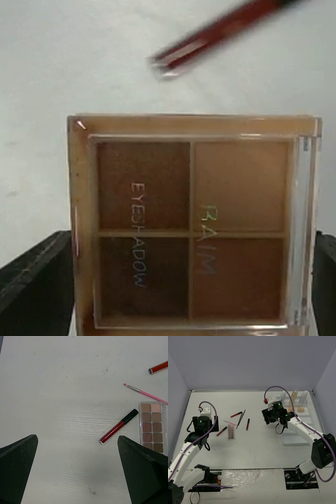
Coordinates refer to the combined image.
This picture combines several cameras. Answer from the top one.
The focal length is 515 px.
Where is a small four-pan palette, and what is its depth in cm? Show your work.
Location: (193, 229)
Opposite edges: (73, 231), (313, 231)
Apparent size = 313 - 73 = 240 px
Real size ≈ 6.5 cm
Distance from the camera = focal length × real size / apparent size = 515 × 6.5 / 240 = 13.9 cm
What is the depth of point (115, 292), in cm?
13.9
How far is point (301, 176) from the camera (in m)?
0.135
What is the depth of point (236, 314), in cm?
14.1
